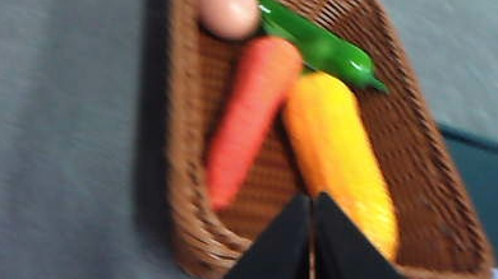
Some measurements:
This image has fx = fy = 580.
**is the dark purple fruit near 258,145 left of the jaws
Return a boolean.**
dark purple fruit not visible

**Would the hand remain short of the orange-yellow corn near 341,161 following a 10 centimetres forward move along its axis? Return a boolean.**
true

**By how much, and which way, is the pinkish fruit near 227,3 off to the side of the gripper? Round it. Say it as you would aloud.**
left by six centimetres

